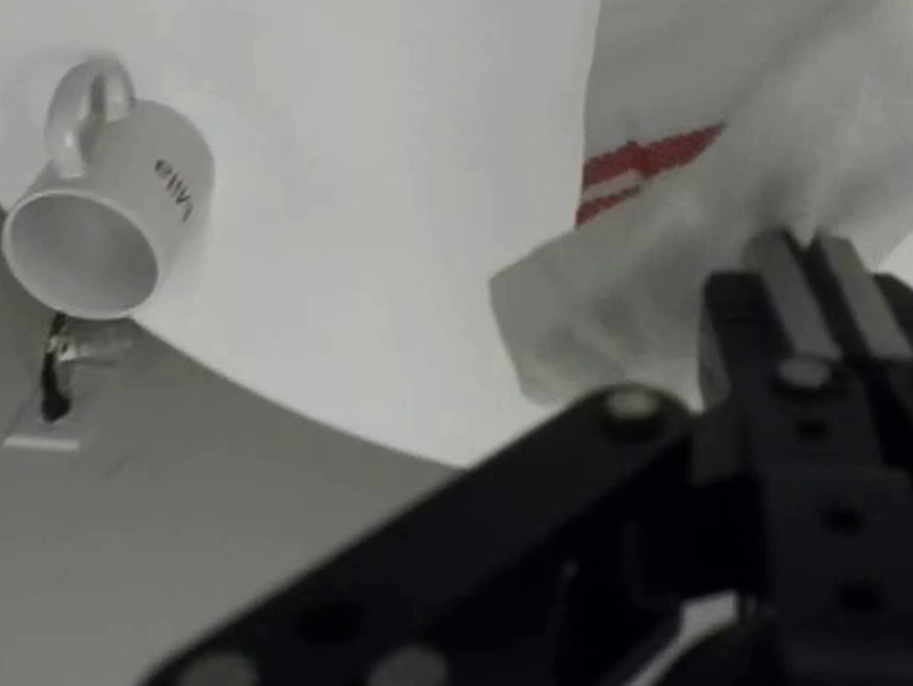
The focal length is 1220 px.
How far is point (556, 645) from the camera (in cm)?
11.4
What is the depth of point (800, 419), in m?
0.122
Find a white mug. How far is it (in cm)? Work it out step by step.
Position in the image: (126, 156)
Opposite edges: (51, 305), (152, 103)
Span in the image = √((152 - 51)² + (305 - 103)²) = 226 px
Actual span ≈ 12.0 cm
Depth = focal length · actual span / span in the image = 1220 · 12.0 / 226 = 64.8 cm
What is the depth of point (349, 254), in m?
0.732
